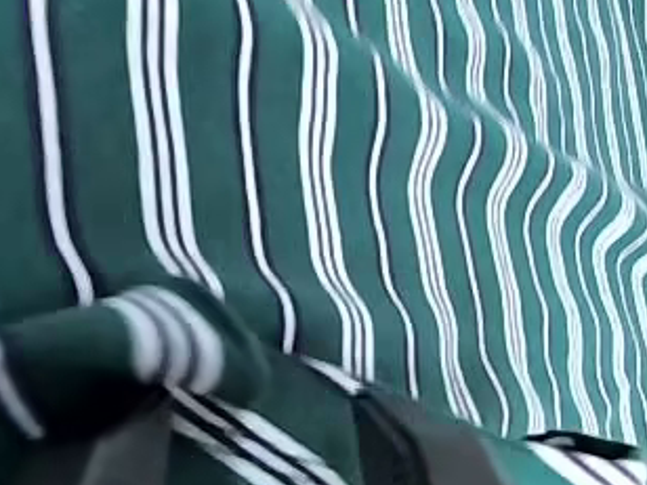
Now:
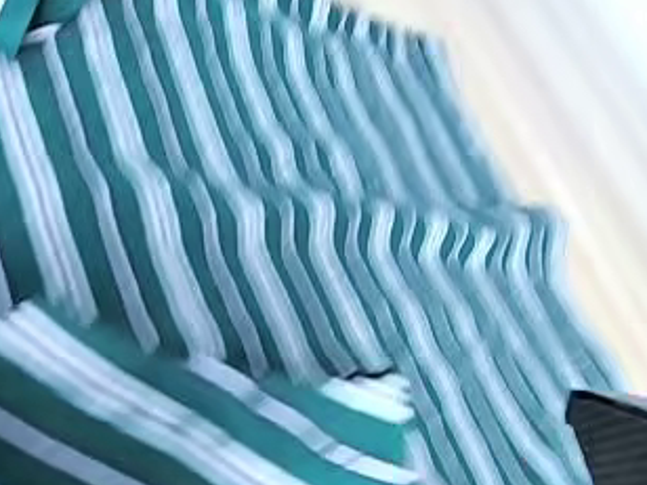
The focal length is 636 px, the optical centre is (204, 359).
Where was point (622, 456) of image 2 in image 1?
on the gripper
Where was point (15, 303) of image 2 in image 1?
moved
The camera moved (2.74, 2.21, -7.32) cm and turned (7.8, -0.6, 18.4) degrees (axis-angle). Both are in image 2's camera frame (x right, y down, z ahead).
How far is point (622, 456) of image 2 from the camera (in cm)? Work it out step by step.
Same point in image 1: it moves with the camera, so can't triangulate
Depth by eye ≈ 8.1 cm
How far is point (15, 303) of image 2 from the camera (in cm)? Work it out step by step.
Same point in image 1: it moved, so can't triangulate
Depth by eye ≈ 18.1 cm
